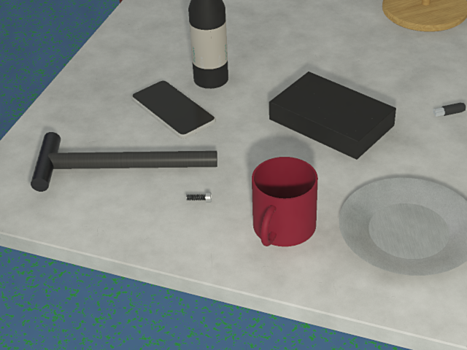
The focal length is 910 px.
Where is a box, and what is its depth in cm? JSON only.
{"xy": [332, 114], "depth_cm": 140.4}
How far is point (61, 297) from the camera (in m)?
2.368
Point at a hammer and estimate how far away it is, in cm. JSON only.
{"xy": [110, 160], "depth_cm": 136.3}
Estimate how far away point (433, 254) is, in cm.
121.5
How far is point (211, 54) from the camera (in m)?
1.486
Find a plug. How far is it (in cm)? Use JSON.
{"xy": [449, 109], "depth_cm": 144.3}
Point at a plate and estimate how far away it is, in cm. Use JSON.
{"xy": [406, 226], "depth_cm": 125.8}
